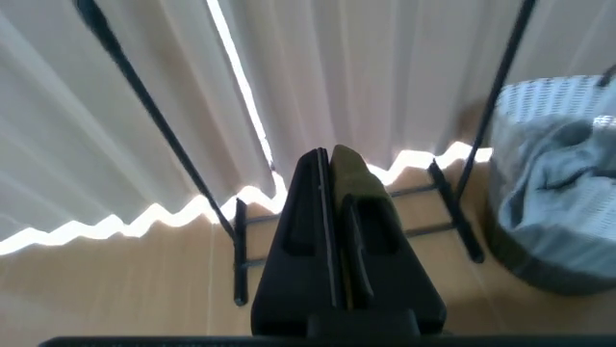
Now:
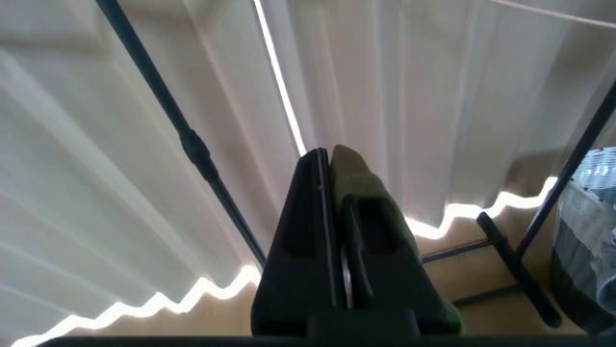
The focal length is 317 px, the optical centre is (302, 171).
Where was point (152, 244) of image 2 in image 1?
[97, 156]
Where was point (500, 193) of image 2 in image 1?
[454, 142]
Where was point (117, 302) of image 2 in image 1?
[71, 220]
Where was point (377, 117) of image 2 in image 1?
[311, 29]
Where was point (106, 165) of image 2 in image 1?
[30, 48]
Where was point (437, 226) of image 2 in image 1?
[386, 168]
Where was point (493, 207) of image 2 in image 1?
[444, 155]
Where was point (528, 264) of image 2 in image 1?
[465, 206]
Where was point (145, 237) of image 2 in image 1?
[89, 147]
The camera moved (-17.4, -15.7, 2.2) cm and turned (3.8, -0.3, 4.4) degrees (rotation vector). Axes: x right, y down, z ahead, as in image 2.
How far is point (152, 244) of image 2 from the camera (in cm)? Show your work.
Same point in image 1: (97, 156)
Lens distortion: small
With the camera's turn undone = (97, 156) rotated by (-3.8, 0.3, -4.4) degrees = (99, 193)
Shift in x = 99 - 152 = -53 px
Pixels from centre = 99 - 302 = -203 px
Depth = (focal length · move right - pixels from centre · move ahead) / shift = (317 · (-17.4) - (-203) · 2.2) / (-53) = (-5515.8 - (-446.6)) / (-53) = -5069.2 / (-53) = 95.6 cm
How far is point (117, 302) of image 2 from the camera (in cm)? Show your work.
Same point in image 1: (71, 220)
Lens distortion: small
With the camera's turn undone = (71, 220) rotated by (-3.8, 0.3, -4.4) degrees = (76, 259)
Shift in y = 259 - 302 = -43 px
Pixels from centre = 259 - 171 = 88 px
Depth = (focal length · move down - pixels from centre · move ahead) / shift = (317 · (-15.7) - 88 · 2.2) / (-43) = (-4976.9 - 193.6) / (-43) = -5170.5 / (-43) = 120.2 cm
